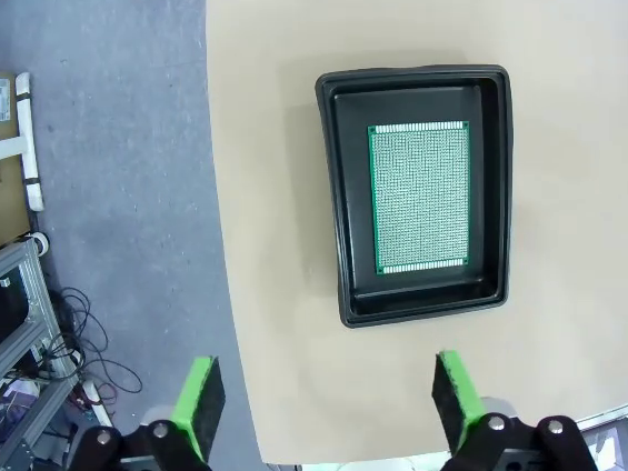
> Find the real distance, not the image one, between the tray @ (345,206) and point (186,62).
It comes to 1005 mm.
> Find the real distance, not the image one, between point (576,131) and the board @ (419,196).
It comes to 156 mm.
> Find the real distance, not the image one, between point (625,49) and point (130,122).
It comes to 1237 mm.
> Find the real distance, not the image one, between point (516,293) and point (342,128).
It comes to 217 mm.
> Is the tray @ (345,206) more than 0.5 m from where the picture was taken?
No.
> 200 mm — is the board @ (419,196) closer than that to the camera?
No.
